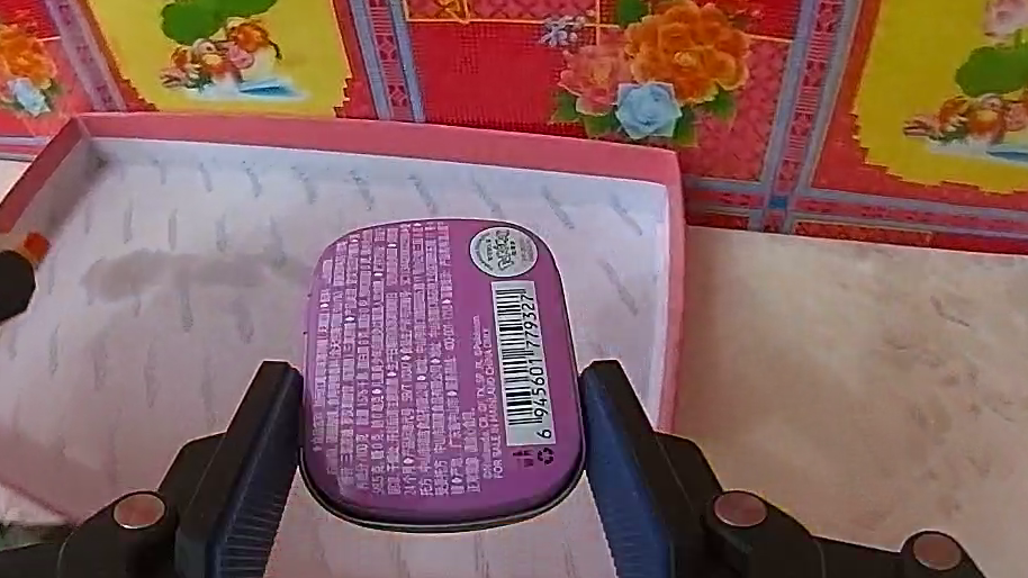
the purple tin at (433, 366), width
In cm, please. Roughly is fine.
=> 5cm.
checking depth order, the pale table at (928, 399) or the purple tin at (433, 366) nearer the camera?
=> The purple tin.
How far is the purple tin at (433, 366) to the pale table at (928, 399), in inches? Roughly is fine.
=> 7in.
